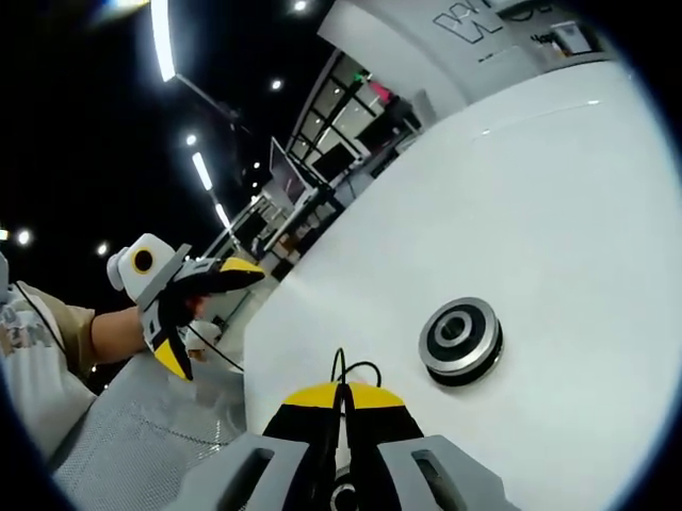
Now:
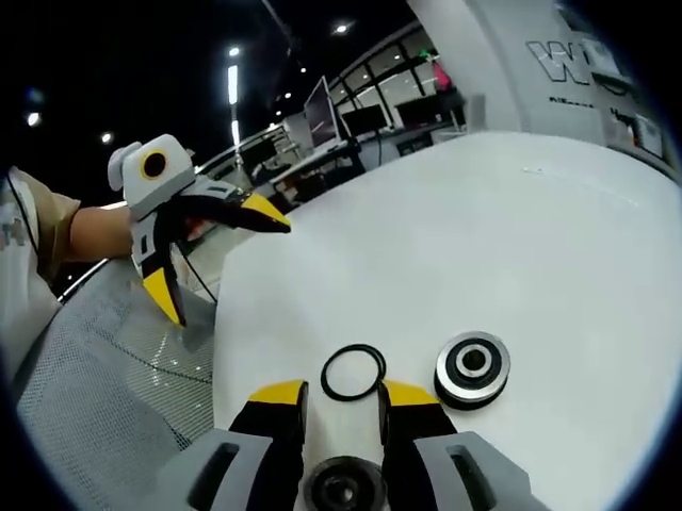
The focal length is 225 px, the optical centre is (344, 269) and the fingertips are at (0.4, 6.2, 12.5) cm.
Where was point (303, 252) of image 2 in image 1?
[306, 300]
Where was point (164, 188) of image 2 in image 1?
[158, 278]
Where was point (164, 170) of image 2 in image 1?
[153, 263]
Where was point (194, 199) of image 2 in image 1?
[186, 281]
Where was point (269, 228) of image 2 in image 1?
[249, 281]
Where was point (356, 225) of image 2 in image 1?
[344, 258]
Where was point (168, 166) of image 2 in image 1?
[156, 258]
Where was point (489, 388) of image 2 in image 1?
[477, 350]
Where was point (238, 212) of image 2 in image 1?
[220, 277]
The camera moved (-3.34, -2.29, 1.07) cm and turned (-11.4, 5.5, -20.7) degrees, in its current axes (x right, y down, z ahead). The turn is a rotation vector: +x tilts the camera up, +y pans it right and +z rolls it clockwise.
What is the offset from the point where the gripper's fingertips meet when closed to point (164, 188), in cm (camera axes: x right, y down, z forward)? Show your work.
Same point in image 1: (158, 278)
Lens distortion: too large to triangulate
Depth ≈ 14.6 cm
Right of the camera ≈ -16.4 cm
Down from the camera ≈ -7.4 cm
From the fingertips = (right, down, depth) - fingertips = (-16.4, -7.4, 14.6) - (0.4, 6.2, 12.5) = (-16.8, -13.6, 2.1) cm
Between the fingers? no
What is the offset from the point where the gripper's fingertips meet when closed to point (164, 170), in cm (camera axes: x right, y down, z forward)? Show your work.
Same point in image 1: (153, 263)
Lens distortion: too large to triangulate
Depth ≈ 13.8 cm
Right of the camera ≈ -16.1 cm
Down from the camera ≈ -8.9 cm
From the fingertips = (right, down, depth) - fingertips = (-16.1, -8.9, 13.8) - (0.4, 6.2, 12.5) = (-16.5, -15.1, 1.3) cm
Between the fingers? no
